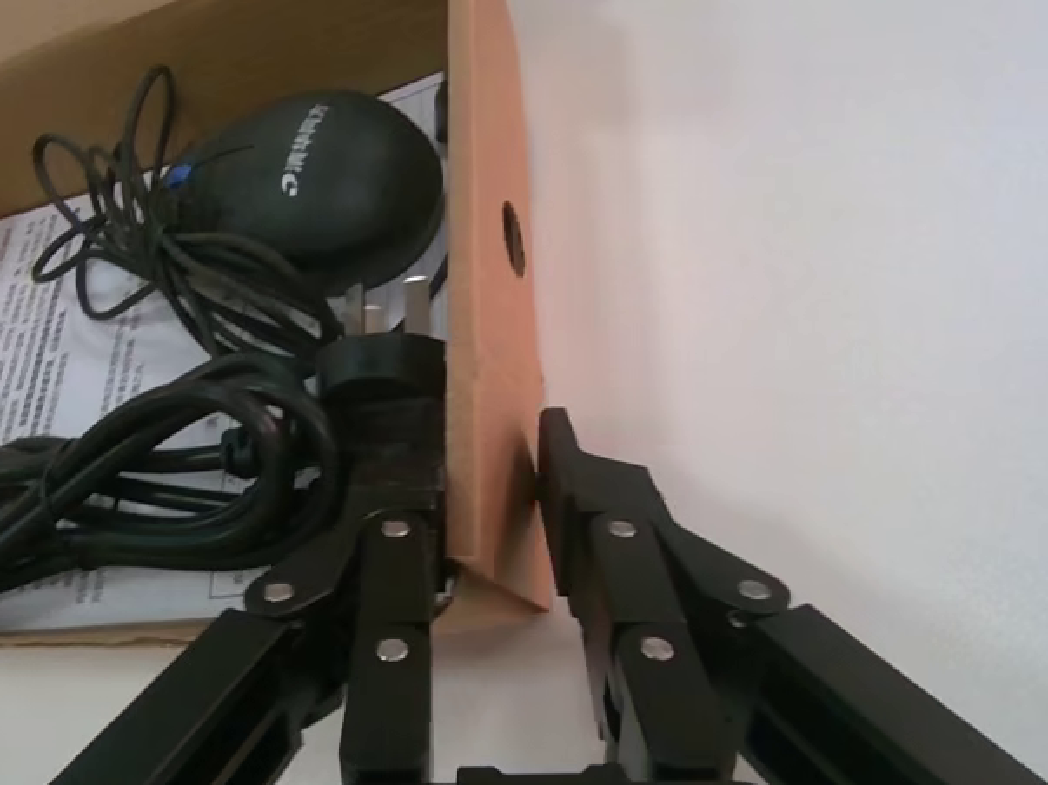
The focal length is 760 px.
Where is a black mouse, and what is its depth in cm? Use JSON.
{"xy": [315, 178], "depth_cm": 20.5}
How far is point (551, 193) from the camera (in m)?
0.218
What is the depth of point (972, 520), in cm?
15.4
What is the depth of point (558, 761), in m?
0.169
